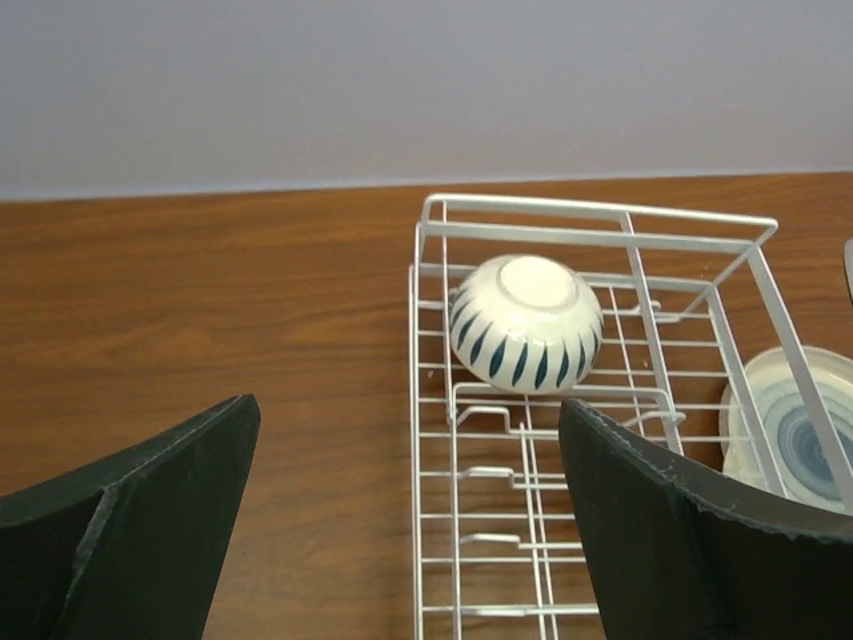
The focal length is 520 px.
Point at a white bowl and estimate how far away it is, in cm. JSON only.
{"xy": [525, 316], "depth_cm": 33.6}
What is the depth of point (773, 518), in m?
0.068
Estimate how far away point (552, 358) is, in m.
0.332
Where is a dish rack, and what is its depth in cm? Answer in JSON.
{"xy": [499, 570], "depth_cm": 35.9}
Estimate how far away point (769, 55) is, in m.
0.462
